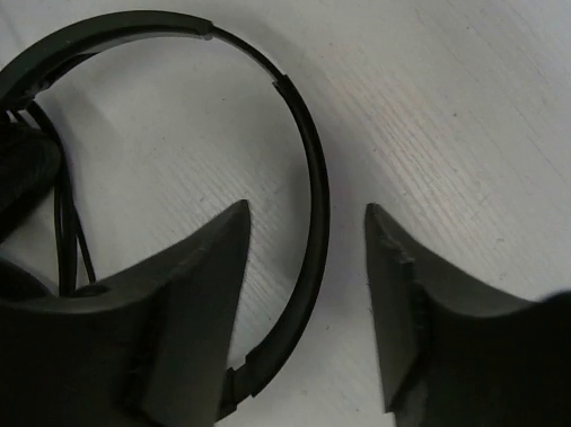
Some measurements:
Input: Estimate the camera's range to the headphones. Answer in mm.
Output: 164 millimeters
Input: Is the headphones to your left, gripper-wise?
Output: yes
